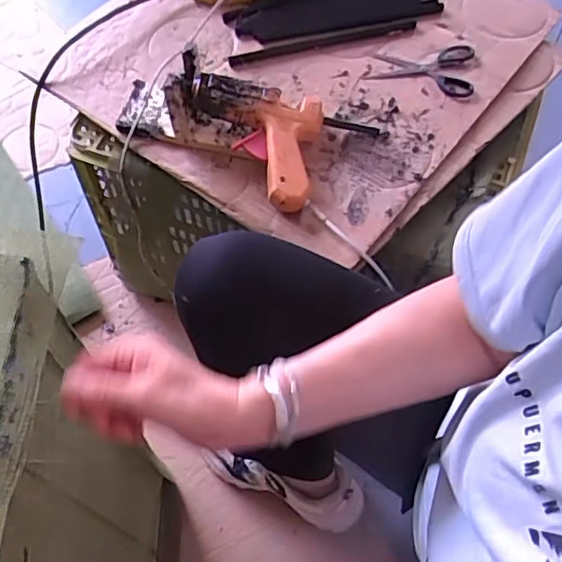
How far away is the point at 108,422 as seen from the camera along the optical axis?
1.254 ft

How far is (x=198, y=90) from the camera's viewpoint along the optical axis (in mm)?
730

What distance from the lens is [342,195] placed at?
2.365 ft

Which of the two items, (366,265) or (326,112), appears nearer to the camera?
(366,265)

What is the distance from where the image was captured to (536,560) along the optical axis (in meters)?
0.309

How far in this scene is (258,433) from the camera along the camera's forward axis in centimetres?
38.9

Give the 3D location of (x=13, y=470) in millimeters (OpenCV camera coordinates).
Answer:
(-158, 112, 337)

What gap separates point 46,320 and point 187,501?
0.535m

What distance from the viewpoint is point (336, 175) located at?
73.7 centimetres

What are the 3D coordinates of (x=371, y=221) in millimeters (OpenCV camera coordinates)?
(105, -67, 700)

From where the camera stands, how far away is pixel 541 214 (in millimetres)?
345

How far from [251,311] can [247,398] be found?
16.4cm

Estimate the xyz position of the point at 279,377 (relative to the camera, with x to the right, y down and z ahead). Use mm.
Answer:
(-1, 68, 406)

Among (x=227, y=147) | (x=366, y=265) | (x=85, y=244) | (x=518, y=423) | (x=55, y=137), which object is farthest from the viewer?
(x=55, y=137)

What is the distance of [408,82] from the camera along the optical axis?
32.15 inches

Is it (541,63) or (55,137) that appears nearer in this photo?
(541,63)

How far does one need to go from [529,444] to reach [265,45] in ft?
2.245

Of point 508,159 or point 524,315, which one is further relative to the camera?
point 508,159

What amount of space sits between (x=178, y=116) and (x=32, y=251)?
0.364 metres

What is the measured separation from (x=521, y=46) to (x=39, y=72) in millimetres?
659

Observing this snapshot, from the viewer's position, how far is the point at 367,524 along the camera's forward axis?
838mm

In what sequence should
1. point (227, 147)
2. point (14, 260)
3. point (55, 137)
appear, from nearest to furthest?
point (14, 260)
point (227, 147)
point (55, 137)

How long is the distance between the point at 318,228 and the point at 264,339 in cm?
17.7
